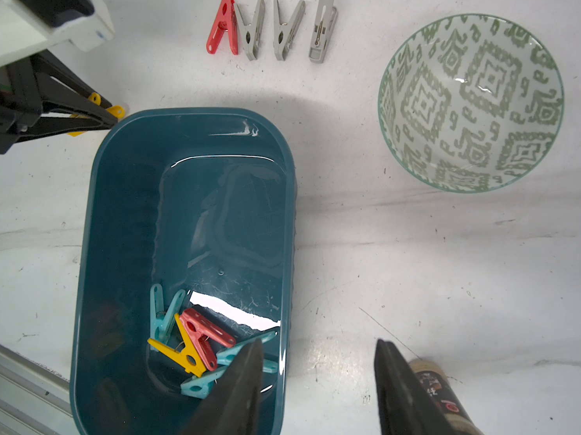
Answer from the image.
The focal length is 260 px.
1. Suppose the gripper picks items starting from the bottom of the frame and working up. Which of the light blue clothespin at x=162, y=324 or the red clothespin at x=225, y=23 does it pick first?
the light blue clothespin
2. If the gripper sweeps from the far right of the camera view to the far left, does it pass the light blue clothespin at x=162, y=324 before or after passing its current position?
after
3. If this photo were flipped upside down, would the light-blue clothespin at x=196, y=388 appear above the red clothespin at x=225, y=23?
yes
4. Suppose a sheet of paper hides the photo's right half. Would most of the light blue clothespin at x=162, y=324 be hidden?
no
